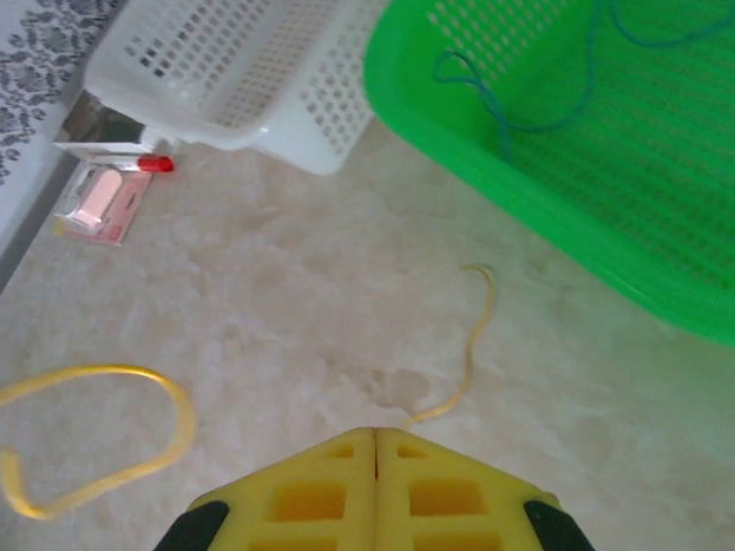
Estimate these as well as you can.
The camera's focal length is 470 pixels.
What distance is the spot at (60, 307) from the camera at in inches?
18.6 in

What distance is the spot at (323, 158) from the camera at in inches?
13.1 in

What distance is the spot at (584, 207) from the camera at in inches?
10.3 in

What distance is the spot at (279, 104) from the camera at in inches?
10.1 in

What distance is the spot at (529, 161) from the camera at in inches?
11.3 in

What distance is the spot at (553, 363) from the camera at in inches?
9.6 in

